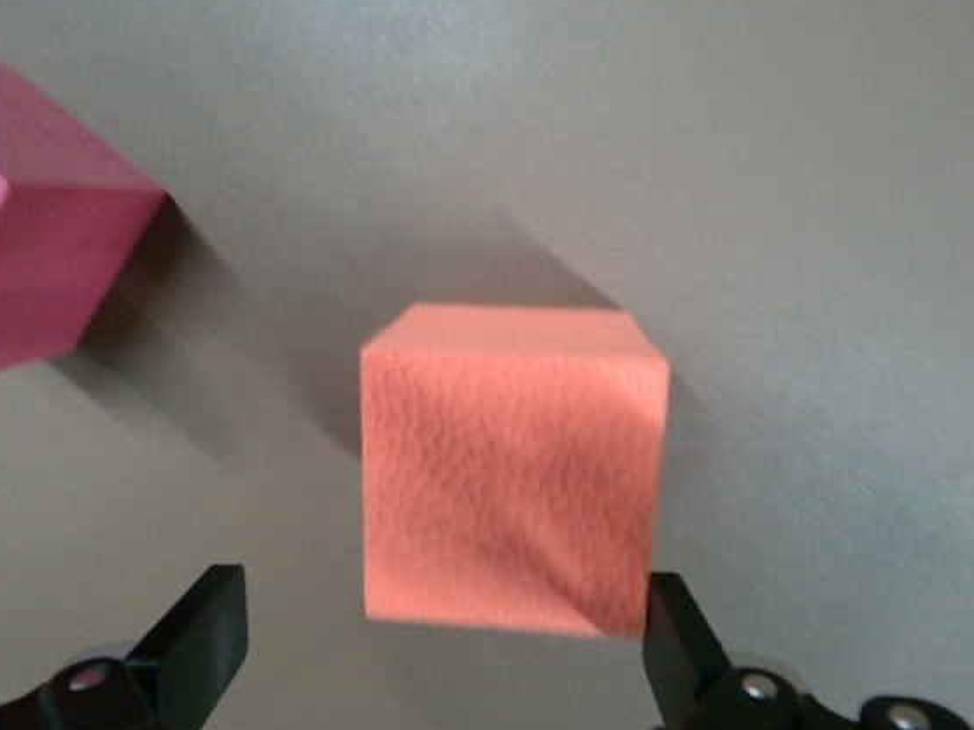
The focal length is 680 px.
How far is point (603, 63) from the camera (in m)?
0.175
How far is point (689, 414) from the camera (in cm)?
19.2
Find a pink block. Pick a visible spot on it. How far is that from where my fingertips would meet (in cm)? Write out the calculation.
Where the fingertips would meet: pixel (446, 607), depth ≈ 16.4 cm
Pink block: pixel (515, 421), depth ≈ 13.2 cm
Forward = object depth - fingertip depth = 13.2 - 16.4 = -3.2 cm
Right of the fingertips ≈ 1.6 cm
Down from the fingertips ≈ -4.9 cm
Distance = √(forward² + right² + down²) = √((-3.2)² + 1.6² + (-4.9)²) = 6.1 cm
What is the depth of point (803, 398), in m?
0.188
